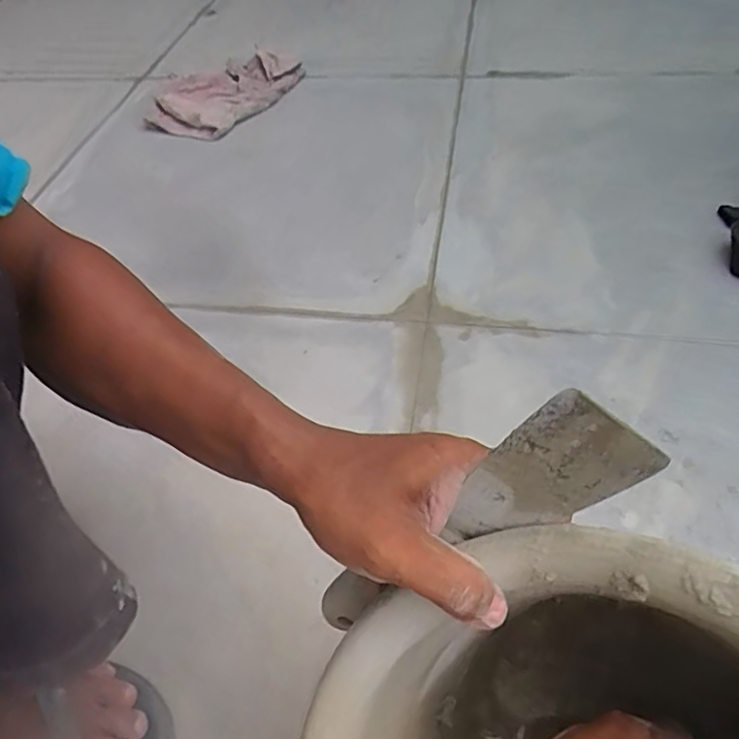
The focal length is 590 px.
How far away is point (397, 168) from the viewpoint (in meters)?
0.820

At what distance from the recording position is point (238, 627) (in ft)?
1.480

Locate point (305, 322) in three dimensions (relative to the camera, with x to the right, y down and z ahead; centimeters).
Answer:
(-6.8, -5.0, 63.3)

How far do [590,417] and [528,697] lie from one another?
248 mm

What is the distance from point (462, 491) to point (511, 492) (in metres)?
0.020

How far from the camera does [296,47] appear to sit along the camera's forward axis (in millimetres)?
1120

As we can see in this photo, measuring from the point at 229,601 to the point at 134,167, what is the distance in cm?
65.3

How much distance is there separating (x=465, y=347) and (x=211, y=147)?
538mm

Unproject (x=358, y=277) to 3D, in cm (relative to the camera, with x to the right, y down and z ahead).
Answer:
(-1.3, -10.4, 67.1)

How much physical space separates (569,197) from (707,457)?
377 millimetres

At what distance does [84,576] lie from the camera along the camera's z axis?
0.265 meters

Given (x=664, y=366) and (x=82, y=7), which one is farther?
(x=82, y=7)

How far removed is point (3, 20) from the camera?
1482 mm

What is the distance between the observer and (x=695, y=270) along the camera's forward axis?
26.03 inches

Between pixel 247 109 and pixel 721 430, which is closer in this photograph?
pixel 721 430

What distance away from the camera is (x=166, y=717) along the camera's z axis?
40.0 centimetres

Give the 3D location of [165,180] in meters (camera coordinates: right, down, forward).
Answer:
(-0.285, -0.263, 0.828)

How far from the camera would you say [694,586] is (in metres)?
0.208

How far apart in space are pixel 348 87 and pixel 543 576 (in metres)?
0.964

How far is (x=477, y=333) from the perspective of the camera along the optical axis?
61.3 cm

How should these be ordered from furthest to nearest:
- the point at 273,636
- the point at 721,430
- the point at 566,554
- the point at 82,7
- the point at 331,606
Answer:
the point at 82,7 → the point at 721,430 → the point at 273,636 → the point at 331,606 → the point at 566,554

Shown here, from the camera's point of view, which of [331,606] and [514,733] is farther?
[514,733]

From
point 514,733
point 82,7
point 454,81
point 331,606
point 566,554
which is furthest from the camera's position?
point 82,7
